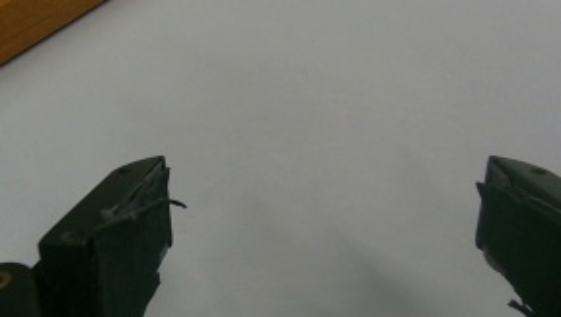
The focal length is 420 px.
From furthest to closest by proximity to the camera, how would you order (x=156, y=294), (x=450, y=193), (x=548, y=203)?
(x=450, y=193), (x=156, y=294), (x=548, y=203)

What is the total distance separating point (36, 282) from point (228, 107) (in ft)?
0.33

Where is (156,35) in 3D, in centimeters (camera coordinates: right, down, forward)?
(-4.9, -4.8, 16.7)

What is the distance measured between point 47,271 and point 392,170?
0.11 m

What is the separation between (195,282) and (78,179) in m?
0.05

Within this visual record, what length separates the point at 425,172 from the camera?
14.9 cm

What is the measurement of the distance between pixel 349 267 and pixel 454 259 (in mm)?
35

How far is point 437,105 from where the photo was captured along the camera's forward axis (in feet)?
0.55

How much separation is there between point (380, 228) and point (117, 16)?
0.13 meters

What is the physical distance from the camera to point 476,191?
14.7cm

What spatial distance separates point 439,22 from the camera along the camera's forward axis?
7.59 inches

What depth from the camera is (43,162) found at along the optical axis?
134 millimetres

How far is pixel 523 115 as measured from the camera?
170mm

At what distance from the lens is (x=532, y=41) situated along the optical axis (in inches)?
7.67

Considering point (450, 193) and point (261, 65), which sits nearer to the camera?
point (450, 193)

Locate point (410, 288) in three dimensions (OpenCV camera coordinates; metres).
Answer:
(0.039, 0.039, 0.127)

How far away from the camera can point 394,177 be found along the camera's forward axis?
14.6 cm

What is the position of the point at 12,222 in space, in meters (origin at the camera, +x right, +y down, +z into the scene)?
(-0.078, 0.019, 0.123)

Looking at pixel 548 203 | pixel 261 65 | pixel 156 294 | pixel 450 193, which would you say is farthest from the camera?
pixel 261 65

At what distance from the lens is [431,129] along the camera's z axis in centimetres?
15.9

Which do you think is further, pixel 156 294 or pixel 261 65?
pixel 261 65

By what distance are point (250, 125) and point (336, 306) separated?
2.64 inches

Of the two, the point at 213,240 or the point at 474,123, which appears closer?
the point at 213,240
